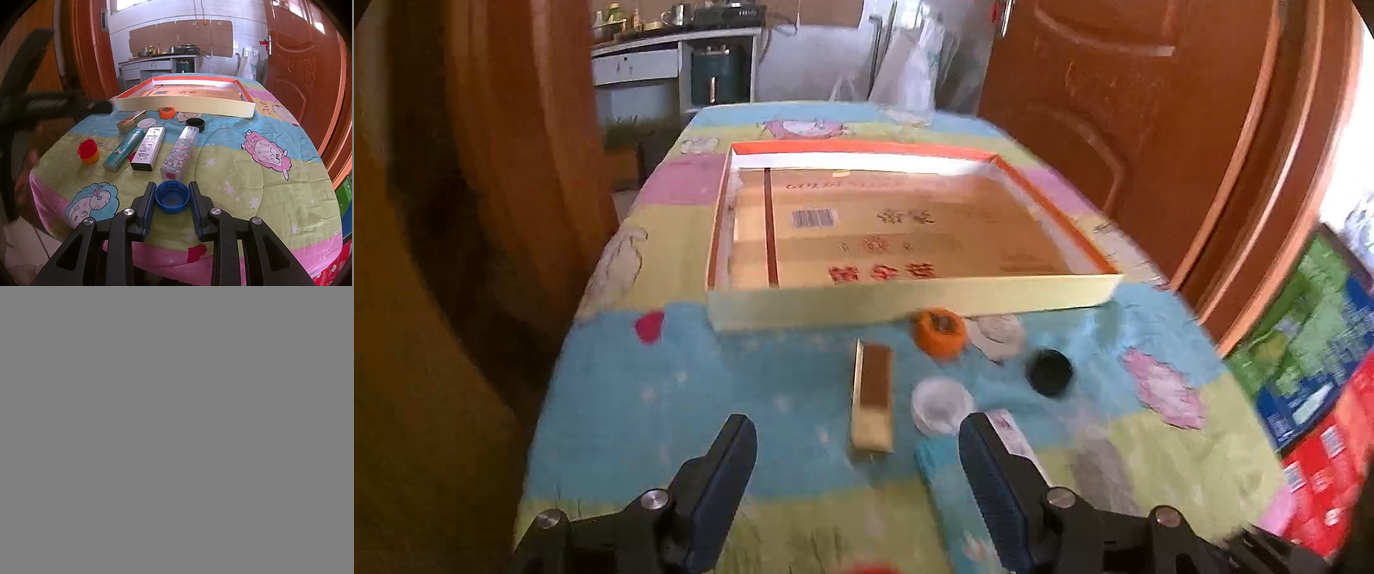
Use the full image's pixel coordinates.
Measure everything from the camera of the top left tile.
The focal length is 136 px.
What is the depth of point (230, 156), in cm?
15.8
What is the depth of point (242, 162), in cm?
14.8
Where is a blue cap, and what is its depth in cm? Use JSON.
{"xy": [172, 196], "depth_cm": 11.5}
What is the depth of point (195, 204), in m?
0.09
